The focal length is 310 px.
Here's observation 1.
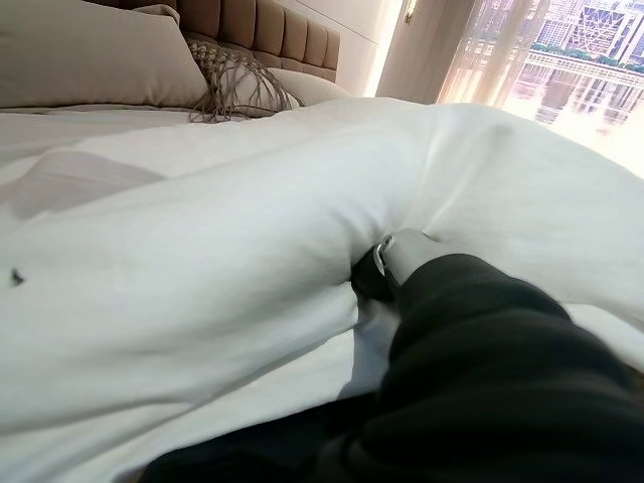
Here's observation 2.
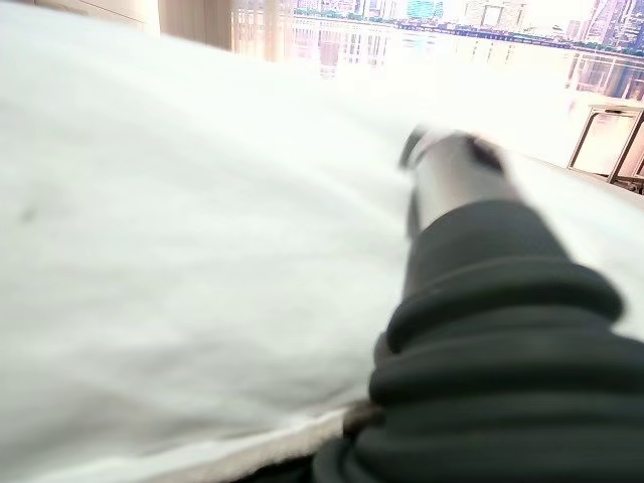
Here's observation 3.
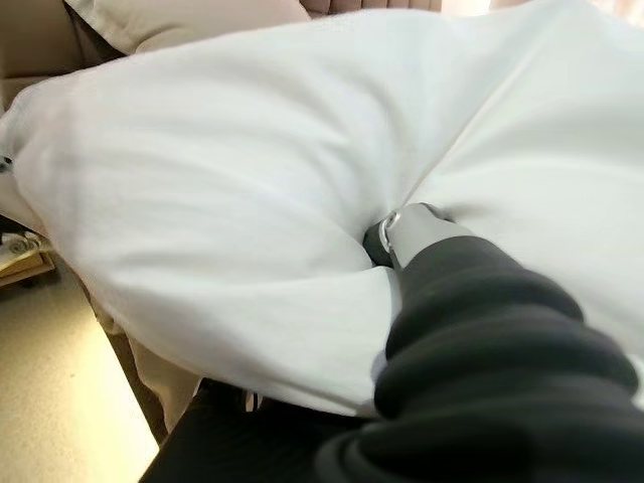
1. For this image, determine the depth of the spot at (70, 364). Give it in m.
0.5
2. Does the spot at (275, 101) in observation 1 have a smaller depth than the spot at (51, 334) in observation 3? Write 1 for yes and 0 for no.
0
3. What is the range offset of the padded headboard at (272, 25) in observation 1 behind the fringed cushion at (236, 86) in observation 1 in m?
0.4
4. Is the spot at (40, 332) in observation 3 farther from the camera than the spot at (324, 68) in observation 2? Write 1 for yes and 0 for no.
0
